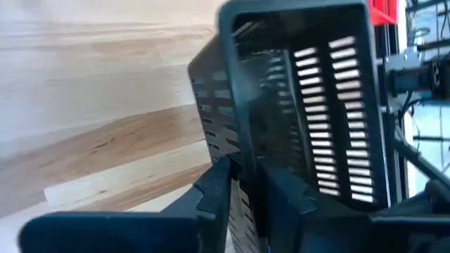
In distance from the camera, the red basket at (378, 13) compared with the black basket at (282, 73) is farther.
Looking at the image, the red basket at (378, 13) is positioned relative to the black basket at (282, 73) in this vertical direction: up.
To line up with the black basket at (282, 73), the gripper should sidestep right.
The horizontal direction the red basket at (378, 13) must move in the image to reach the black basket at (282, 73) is left.
